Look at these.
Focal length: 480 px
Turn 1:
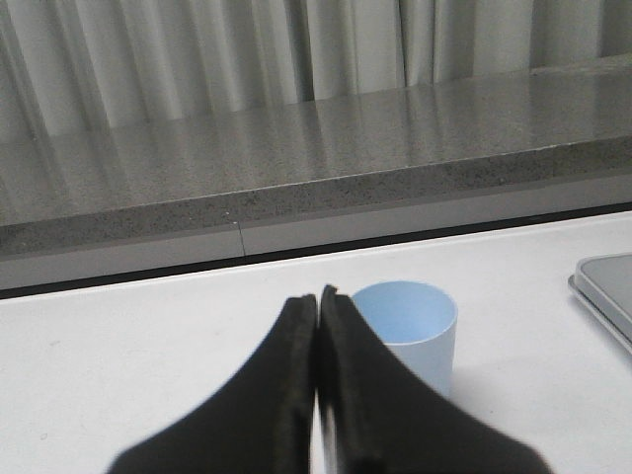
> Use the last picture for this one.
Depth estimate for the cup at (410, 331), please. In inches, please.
14.2
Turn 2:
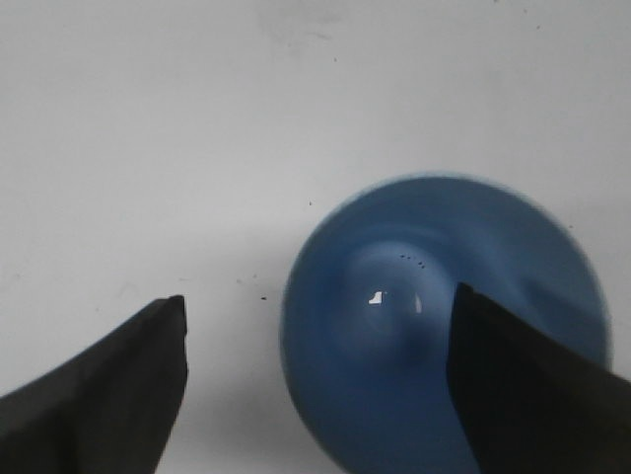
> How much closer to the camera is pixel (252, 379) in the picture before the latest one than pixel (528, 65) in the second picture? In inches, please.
5.0
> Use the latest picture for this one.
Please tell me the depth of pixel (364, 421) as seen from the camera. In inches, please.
6.0
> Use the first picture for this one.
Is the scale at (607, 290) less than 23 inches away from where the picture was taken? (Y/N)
Y
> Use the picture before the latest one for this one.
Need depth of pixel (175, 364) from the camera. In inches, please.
17.1
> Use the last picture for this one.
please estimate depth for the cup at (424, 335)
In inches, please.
7.6
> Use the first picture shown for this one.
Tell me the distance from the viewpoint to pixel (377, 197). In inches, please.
22.5
